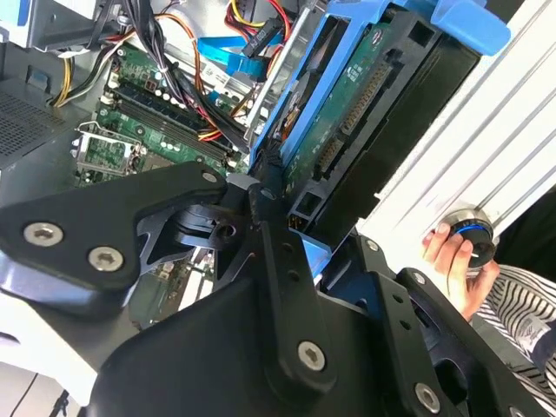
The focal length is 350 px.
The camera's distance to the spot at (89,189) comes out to 80 mm.
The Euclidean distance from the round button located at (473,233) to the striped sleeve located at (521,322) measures 363 mm.
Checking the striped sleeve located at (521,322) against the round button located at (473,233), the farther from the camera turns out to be the striped sleeve.
